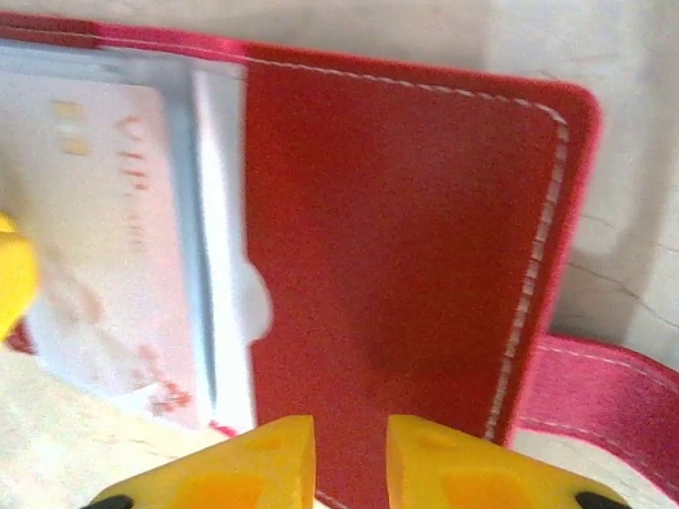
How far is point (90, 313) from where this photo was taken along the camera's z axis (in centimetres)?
12.9

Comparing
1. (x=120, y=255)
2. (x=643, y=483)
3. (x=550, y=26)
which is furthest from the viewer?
(x=120, y=255)

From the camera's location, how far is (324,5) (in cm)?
8.9

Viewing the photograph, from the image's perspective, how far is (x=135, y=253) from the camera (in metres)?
0.117

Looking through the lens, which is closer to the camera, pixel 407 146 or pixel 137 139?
pixel 407 146

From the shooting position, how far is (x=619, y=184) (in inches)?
3.11

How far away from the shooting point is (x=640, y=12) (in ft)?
0.228

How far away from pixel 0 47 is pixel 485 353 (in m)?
0.122

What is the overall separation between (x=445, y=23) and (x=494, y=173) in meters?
0.026

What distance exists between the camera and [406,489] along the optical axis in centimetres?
6.7

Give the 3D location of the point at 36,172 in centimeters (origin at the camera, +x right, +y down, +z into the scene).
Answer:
(-7.3, -2.0, 12.2)

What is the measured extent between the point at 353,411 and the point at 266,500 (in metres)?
0.049

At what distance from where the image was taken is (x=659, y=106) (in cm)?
7.3

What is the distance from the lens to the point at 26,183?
0.411 ft

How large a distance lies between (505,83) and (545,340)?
0.147ft

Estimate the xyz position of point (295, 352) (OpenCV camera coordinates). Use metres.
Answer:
(-0.010, 0.022, 0.112)

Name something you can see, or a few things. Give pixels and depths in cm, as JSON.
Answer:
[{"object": "strap", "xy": [657, 397], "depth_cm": 8.5}]

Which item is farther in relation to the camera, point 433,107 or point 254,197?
point 254,197
